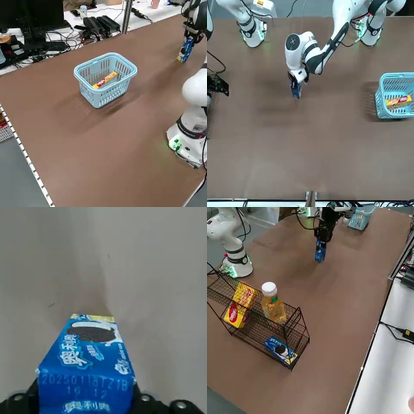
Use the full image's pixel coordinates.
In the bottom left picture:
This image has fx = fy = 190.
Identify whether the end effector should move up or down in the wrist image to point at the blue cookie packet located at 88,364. Up
